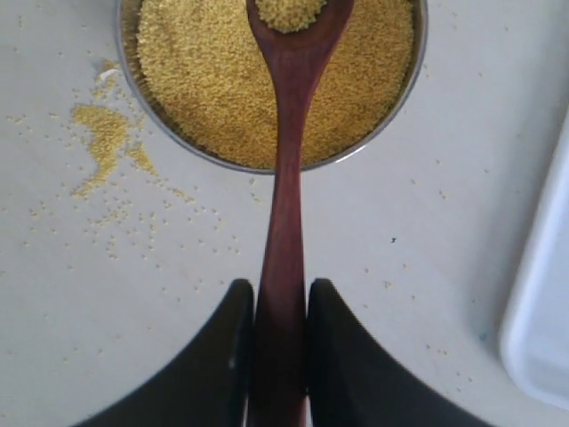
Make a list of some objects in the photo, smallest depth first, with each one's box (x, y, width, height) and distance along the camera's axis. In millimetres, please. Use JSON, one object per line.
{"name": "round metal bowl", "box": [115, 0, 313, 174], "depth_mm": 204}
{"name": "white plastic tray", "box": [501, 111, 68, 299], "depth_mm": 261}

